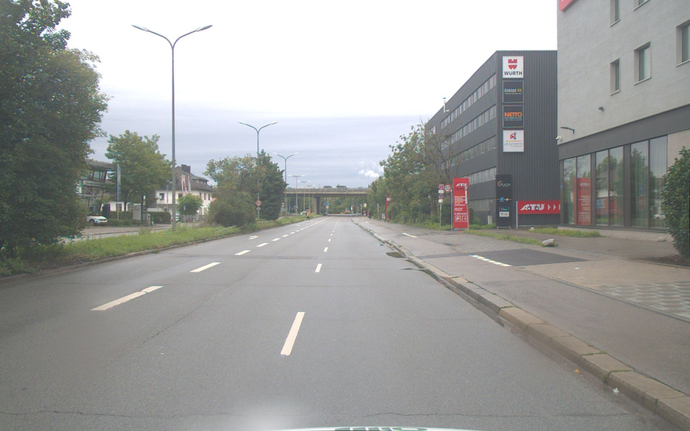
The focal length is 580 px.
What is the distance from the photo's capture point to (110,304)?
9.55 meters

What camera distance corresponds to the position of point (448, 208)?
44.9m

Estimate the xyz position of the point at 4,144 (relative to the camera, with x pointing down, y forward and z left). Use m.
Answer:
(-1.43, 13.00, 7.74)

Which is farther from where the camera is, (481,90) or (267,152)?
(267,152)

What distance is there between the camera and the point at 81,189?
15593mm

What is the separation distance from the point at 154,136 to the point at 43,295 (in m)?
71.7

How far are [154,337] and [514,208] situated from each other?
124 feet

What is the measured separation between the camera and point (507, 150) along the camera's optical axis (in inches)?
1651

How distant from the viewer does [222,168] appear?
158 feet

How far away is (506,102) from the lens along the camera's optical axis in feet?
138

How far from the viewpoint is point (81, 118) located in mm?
15077

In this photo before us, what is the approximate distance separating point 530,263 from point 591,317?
7864mm

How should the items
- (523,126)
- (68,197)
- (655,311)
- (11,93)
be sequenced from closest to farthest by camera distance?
1. (655,311)
2. (11,93)
3. (68,197)
4. (523,126)

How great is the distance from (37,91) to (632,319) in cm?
1292

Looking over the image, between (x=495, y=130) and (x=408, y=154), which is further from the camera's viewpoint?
(x=408, y=154)

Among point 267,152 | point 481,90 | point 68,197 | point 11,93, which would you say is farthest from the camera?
point 267,152

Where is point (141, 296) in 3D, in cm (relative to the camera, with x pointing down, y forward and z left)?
(147, 1065, 383)

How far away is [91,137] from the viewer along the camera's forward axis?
15549 mm

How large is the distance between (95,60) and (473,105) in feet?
131

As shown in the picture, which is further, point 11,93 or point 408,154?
point 408,154

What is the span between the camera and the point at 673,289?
32.3 feet

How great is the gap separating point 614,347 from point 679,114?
19505 mm

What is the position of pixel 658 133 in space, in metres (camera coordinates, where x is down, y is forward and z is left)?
(-3.06, 23.83, -12.66)
